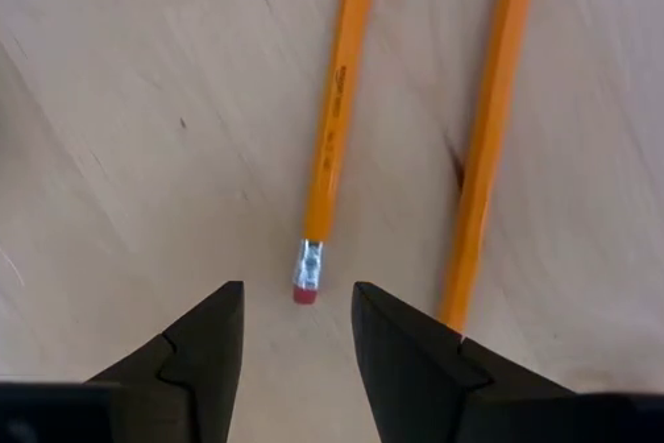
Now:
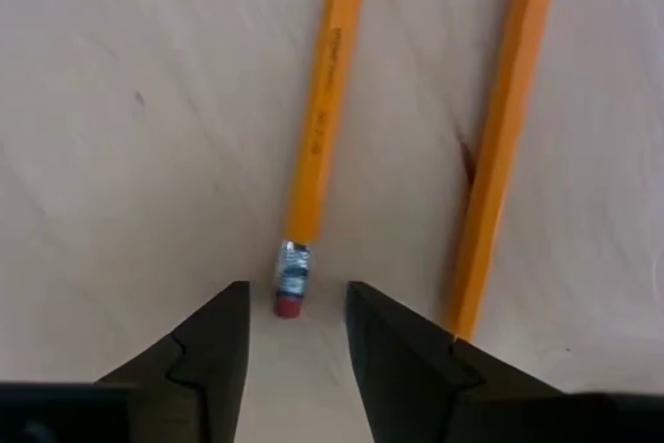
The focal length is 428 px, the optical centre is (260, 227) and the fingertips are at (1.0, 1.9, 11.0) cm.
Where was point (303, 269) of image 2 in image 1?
[317, 263]
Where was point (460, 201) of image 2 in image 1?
[451, 202]
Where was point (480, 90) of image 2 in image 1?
[466, 108]
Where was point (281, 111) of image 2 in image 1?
[297, 132]
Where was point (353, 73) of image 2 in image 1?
[357, 100]
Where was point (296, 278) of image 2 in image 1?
[312, 270]
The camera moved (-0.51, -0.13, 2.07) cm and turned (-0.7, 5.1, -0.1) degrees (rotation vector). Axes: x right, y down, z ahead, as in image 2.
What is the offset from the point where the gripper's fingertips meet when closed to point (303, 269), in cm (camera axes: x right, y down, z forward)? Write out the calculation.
Match in image 1: (317, 263)
Lens distortion: small
Corrected for the turn = (317, 263) rotated by (0.7, -5.1, 0.1) degrees = (278, 258)
Shift in x = 278 - 303 = -25 px
Pixels from centre = 278 - 260 = 18 px
Depth = (focal length · move right - pixels from centre · move ahead) / shift = (428 · (-0.51) - 18 · 2.07) / (-25) = (-218.28 - 37.26) / (-25) = -255.54 / (-25) = 10.2 cm
Right of the camera = (x - centre x) · depth / focal length = (303 - 260) · 10.2 / 428 = 1.0 cm
Down from the camera = (y - centre y) · depth / focal length = (269 - 227) · 10.2 / 428 = 1.0 cm
Offset = (right, down, depth) - fingertips = (1.0, 1.0, 10.2) - (1.0, 1.9, 11.0) = (0.0, -0.9, -0.8) cm
If I closed now, would that point be between the fingertips? maybe
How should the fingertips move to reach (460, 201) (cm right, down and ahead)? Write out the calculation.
Match in image 1: (451, 202)
Lens distortion: small
Corrected for the turn = (451, 202) rotated by (0.7, -5.1, 0.1) degrees = (407, 198)
Shift in x = 407 - 460 = -53 px
Pixels from centre = 407 - 260 = 147 px
Depth = (focal length · move right - pixels from centre · move ahead) / shift = (428 · (-0.51) - 147 · 2.07) / (-53) = (-218.28 - 304.29) / (-53) = -522.57 / (-53) = 9.9 cm
Right of the camera = (x - centre x) · depth / focal length = (460 - 260) · 9.9 / 428 = 4.6 cm
Down from the camera = (y - centre y) · depth / focal length = (201 - 227) · 9.9 / 428 = -0.6 cm
Offset = (right, down, depth) - fingertips = (4.6, -0.6, 9.9) - (1.0, 1.9, 11.0) = (3.6, -2.5, -1.1) cm
If I closed now, would that point be between the fingertips? no
